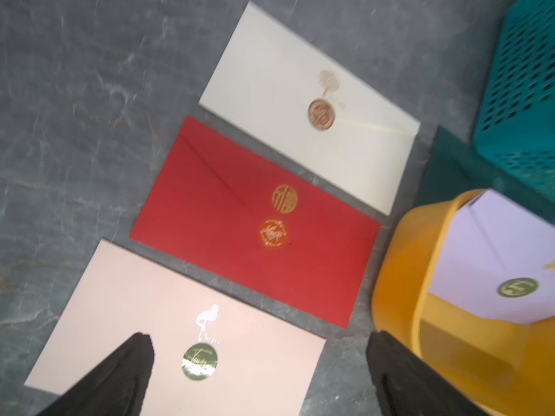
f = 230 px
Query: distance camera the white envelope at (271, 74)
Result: 22.7 cm
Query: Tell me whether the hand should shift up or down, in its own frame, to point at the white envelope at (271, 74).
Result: up
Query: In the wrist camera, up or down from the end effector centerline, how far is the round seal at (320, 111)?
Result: up: 6.4 cm
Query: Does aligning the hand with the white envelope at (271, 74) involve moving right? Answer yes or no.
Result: yes
